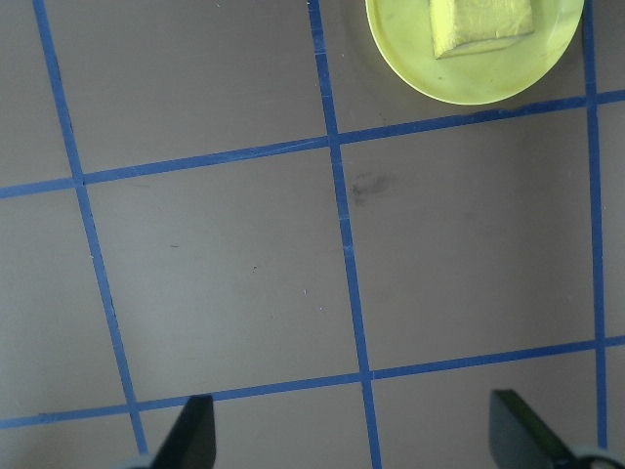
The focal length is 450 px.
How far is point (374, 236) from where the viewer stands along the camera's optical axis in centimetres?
43.9

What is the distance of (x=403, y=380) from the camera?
18.44 inches

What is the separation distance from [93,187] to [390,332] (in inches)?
12.74

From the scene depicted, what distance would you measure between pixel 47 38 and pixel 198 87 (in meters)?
0.14

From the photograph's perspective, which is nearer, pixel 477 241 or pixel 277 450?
pixel 477 241

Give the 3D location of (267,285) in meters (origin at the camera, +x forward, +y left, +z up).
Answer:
(0.449, 0.049, -0.052)

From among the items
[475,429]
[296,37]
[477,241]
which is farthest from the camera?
[475,429]

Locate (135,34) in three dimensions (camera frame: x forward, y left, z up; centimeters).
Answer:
(40.5, 16.3, 17.9)

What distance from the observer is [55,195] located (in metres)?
0.43

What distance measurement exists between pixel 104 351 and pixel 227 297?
141 mm

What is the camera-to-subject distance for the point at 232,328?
1.504 ft

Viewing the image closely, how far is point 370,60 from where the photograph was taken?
40.8 cm

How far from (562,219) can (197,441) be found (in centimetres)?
41.7

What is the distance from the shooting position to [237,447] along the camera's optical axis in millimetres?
484

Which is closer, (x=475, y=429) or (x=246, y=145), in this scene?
(x=246, y=145)

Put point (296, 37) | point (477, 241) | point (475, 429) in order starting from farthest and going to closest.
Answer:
1. point (475, 429)
2. point (477, 241)
3. point (296, 37)

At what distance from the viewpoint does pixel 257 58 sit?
1.339ft

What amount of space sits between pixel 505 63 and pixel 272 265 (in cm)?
28.3

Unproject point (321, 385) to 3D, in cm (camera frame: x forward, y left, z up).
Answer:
(47.0, -0.5, -15.8)

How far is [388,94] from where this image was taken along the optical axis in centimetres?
41.4

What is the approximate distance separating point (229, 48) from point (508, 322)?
1.237ft

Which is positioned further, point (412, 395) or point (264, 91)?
point (412, 395)

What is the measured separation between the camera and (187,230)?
1.440ft
